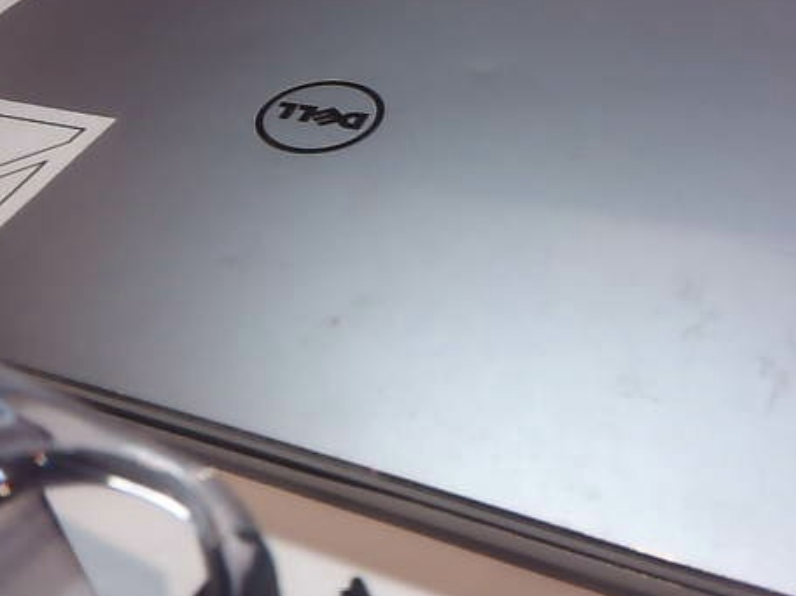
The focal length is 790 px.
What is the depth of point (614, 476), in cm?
14.8
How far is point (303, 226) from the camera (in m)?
0.21
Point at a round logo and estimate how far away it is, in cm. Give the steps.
Position in the image: (328, 116)
Opposite edges: (255, 126), (384, 107)
Apparent span = √((384 - 255)² + (126 - 107)²) = 130 px
Actual span ≈ 4.0 cm
Distance = focal length × actual span / apparent span = 790 × 4.0 / 130 = 24.3 cm
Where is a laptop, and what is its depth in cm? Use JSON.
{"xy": [515, 261], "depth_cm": 19.1}
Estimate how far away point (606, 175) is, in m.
0.21
